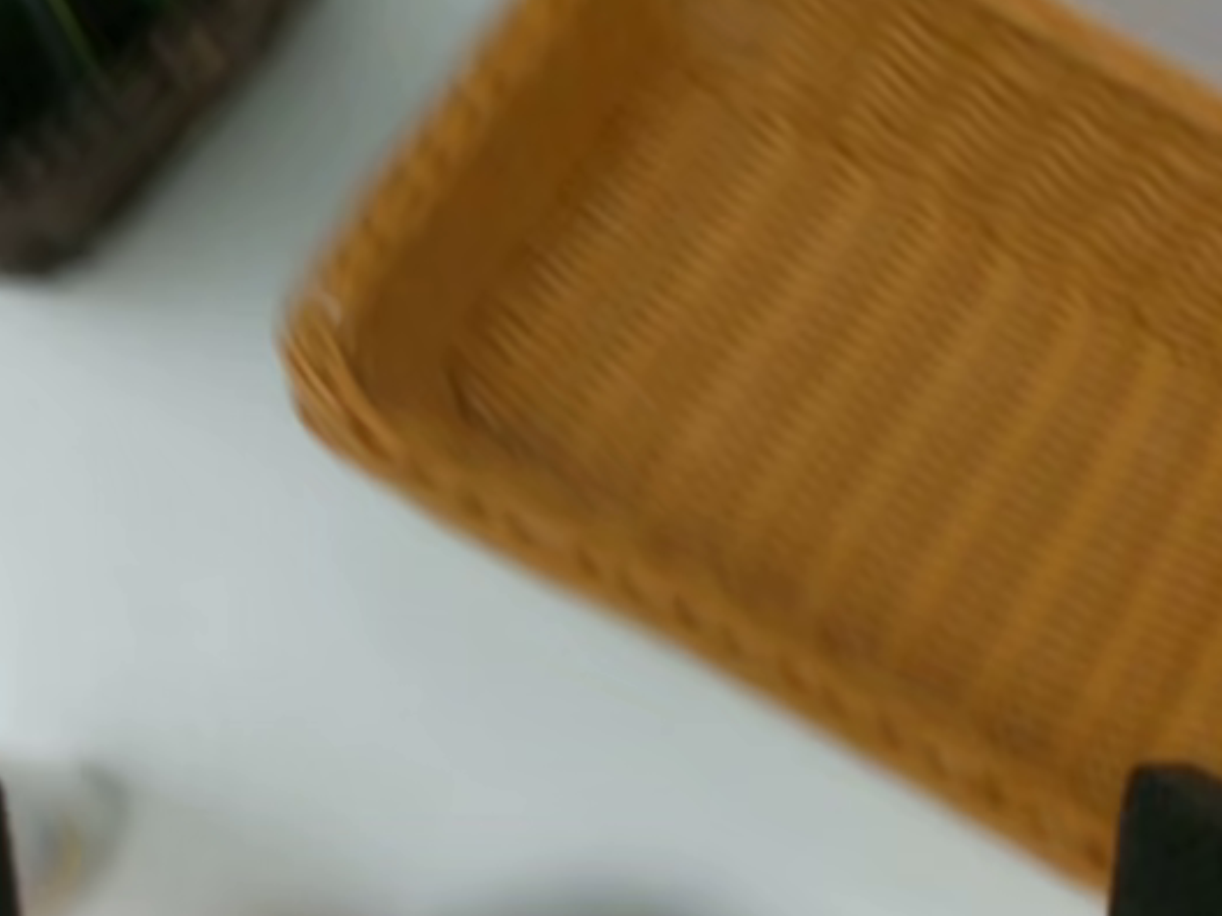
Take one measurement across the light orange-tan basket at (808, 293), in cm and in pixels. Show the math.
Actual size ≈ 18.2 cm
Opposite edges: (718, 661), (1080, 21)
Size in pixels = √((1080 - 718)² + (661 - 21)²) = 735 px
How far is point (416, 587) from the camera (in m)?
0.373
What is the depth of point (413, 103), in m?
0.416
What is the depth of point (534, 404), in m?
0.378
